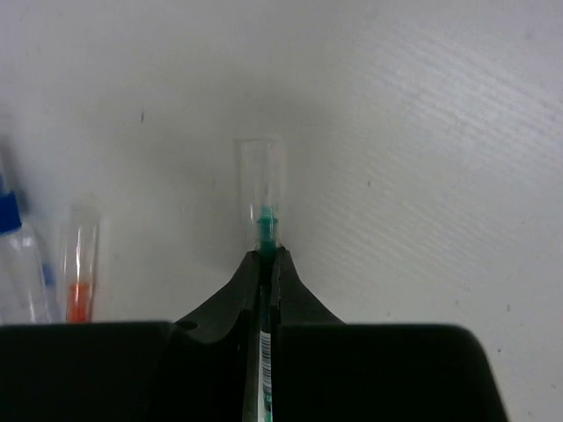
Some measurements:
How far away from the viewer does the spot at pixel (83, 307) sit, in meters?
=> It's about 0.167 m away.
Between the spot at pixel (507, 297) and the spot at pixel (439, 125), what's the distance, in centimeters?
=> I get 8.0 cm.
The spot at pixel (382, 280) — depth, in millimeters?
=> It's 150 mm away.
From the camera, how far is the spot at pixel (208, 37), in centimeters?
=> Estimated at 13.0 cm.
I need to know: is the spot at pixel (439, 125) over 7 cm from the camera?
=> Yes.
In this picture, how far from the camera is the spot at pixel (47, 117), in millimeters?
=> Looks like 145 mm.
